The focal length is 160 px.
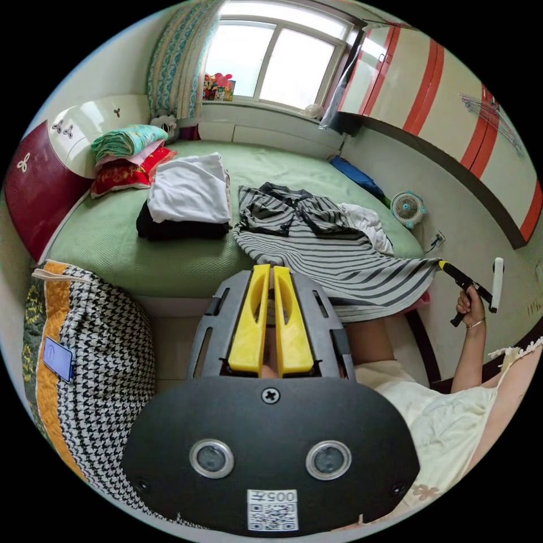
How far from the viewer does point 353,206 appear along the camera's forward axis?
81.7cm

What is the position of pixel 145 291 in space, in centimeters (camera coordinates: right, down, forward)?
(-43.7, 5.7, 43.8)

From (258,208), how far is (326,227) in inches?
11.88

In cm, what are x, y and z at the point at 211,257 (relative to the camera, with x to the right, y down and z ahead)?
(-20.2, -6.0, 50.2)

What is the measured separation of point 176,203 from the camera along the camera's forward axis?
1.380ft

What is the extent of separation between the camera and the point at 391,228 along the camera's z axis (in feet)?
3.115

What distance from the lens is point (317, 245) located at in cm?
62.5

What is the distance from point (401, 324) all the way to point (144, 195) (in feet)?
7.066

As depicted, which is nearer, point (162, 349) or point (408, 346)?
point (162, 349)

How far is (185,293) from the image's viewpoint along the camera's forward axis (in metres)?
0.491

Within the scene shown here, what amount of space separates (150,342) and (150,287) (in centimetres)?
35.6

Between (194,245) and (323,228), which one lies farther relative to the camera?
(323,228)

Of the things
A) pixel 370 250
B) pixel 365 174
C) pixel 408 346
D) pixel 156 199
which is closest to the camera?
pixel 156 199

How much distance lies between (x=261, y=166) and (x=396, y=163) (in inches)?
56.19

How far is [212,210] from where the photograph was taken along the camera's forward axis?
1.614 feet

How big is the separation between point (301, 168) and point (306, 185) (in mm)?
452

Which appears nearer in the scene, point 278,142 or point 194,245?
point 194,245

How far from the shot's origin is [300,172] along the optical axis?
1.166m

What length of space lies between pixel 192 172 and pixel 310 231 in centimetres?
55.4

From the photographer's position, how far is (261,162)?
3.668 ft

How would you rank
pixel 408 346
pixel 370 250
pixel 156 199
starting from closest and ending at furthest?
1. pixel 156 199
2. pixel 370 250
3. pixel 408 346

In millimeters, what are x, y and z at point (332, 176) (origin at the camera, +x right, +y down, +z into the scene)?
(599, -985, 1344)

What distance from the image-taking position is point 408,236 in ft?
3.208
